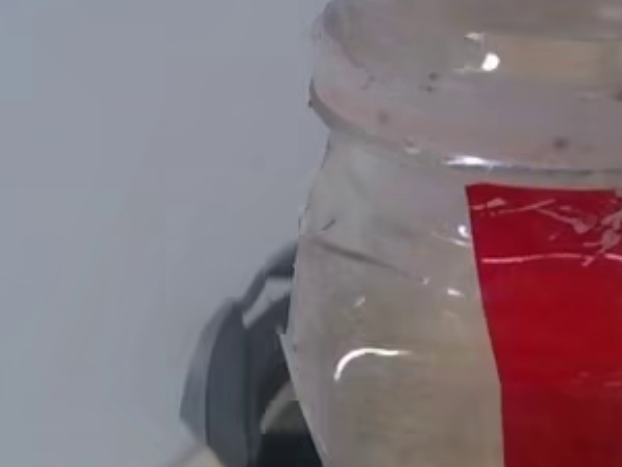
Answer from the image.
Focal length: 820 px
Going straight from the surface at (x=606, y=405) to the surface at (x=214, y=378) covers 41 cm.
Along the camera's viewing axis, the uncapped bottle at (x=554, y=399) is 5 cm out.
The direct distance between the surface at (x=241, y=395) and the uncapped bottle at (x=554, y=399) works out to 41 cm.
